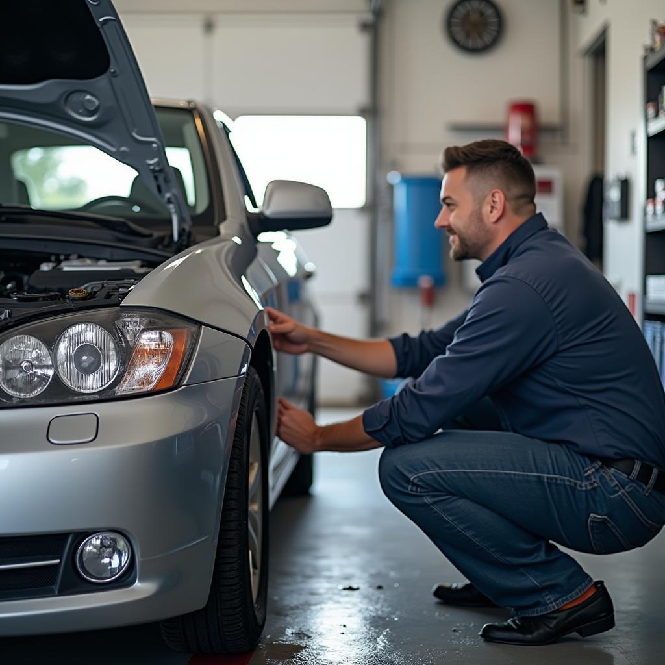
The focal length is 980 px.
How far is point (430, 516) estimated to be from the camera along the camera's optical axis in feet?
7.41

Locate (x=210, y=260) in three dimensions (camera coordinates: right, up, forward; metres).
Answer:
(-0.26, 0.15, 2.08)

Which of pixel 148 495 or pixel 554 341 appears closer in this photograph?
pixel 148 495

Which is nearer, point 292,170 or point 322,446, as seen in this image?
point 322,446

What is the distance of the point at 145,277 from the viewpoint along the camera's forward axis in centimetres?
182

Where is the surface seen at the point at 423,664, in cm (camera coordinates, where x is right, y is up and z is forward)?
(20, -71, 210)

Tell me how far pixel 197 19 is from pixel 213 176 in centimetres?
536

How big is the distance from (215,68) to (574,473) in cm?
620

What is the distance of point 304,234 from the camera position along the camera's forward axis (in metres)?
7.65

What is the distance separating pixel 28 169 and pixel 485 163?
5.30 feet

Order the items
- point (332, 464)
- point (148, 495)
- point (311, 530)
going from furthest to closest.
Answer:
point (332, 464) → point (311, 530) → point (148, 495)

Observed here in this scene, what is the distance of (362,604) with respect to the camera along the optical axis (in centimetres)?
257

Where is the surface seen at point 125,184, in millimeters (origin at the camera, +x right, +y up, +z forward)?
(-640, 458, 3012)

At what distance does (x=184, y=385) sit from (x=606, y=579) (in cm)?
166

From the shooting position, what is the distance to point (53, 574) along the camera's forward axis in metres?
1.63

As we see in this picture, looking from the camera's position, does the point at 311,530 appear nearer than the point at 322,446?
No

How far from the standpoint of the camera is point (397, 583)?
279cm

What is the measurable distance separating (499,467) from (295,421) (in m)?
0.57

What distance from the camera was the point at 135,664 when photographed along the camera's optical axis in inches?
82.4

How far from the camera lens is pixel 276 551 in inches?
125

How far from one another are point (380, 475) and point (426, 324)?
5.55 m

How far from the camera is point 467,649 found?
221 centimetres

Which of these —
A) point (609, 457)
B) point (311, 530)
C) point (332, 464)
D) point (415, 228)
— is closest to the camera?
point (609, 457)
